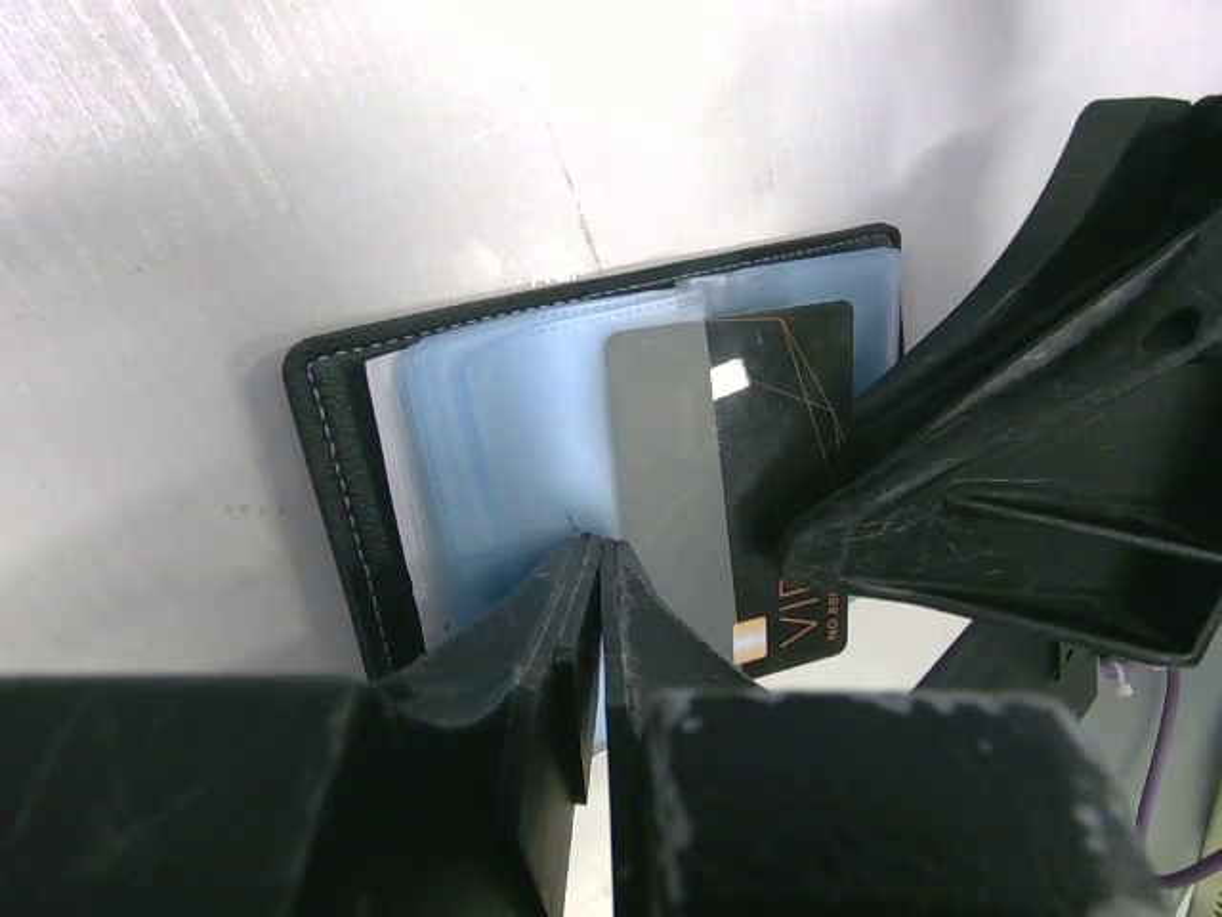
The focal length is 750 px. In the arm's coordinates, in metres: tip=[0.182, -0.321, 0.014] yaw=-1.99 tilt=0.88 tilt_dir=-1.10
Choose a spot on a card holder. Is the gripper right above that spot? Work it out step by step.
Card holder: at (325, 367)
Spot straight below the gripper: (572, 535)
Gap right in the image ≈ -0.048 m
Gap up in the image ≈ 0.039 m
Image right, in the arm's axes = (cos(yaw), sin(yaw)) = (cos(-1.99), sin(-1.99)) = (-0.407, -0.913)
Image up, in the arm's axes = (-sin(yaw), cos(yaw)) = (0.913, -0.407)
Move = gap right * image right + gap up * image up = -0.048 * (-0.407, -0.913) + 0.039 * (0.913, -0.407) = (0.055, 0.028) m
New position = tip + move = (0.182, -0.321) + (0.055, 0.028) = (0.237, -0.293) m
Distance to move = sqrt(0.055^2 + 0.028^2) = 0.062 m
Lined up (within 0.02 m)? 0.062 >= 0.02, so no
